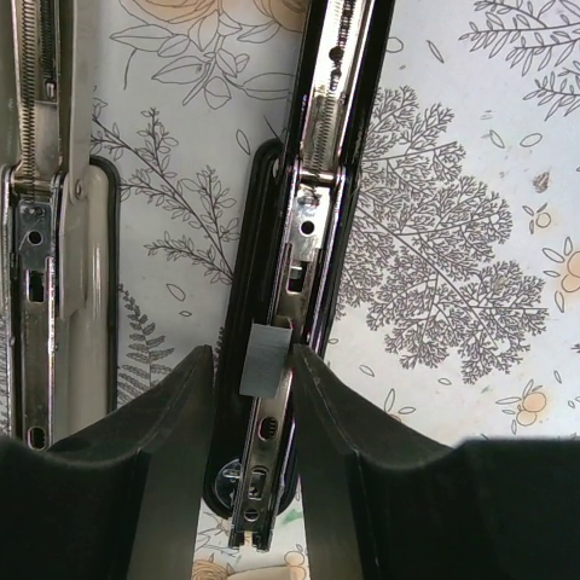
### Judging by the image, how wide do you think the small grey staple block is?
1.2 centimetres

